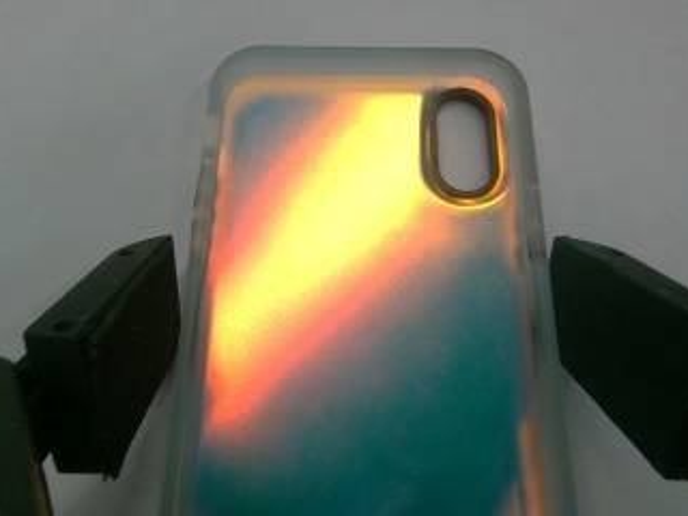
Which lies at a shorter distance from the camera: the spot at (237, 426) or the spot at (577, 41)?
The closer one is the spot at (237, 426).
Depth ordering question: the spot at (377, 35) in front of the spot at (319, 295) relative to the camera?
no
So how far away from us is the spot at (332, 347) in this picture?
Estimated at 8.6 cm.
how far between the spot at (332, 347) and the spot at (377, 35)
That's roughly 8.9 cm.
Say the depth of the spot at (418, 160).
Looks like 9.6 cm.
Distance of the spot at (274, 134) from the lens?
It's roughly 9.5 cm from the lens.
